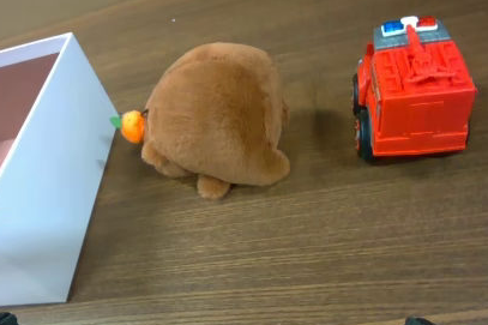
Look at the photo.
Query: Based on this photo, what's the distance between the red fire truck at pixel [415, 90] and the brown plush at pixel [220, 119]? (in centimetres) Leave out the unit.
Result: 10.8
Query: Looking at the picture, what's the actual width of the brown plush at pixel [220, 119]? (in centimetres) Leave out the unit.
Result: 10.3
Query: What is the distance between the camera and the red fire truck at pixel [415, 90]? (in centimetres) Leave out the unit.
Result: 20.5
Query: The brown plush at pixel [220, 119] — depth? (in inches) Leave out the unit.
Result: 9.3
